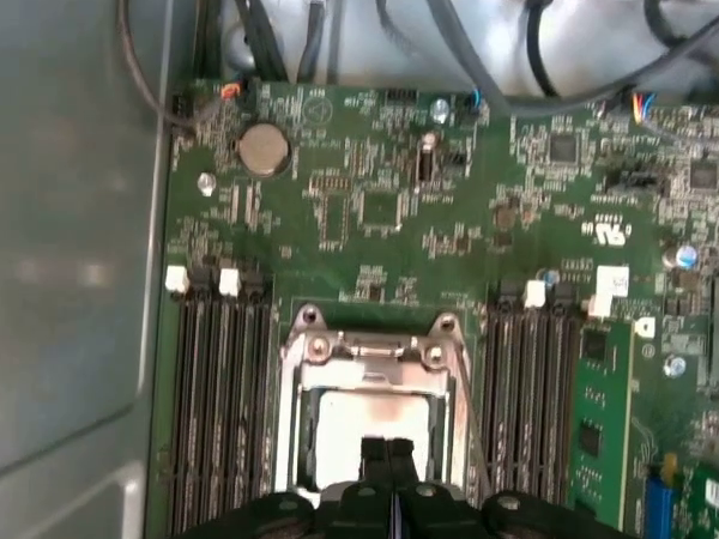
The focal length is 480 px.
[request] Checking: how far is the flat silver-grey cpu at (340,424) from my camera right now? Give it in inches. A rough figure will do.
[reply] 7 inches.
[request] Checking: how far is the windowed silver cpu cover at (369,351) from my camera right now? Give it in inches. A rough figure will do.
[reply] 7 inches.
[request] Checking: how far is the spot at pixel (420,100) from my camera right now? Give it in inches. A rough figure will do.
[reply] 8 inches.
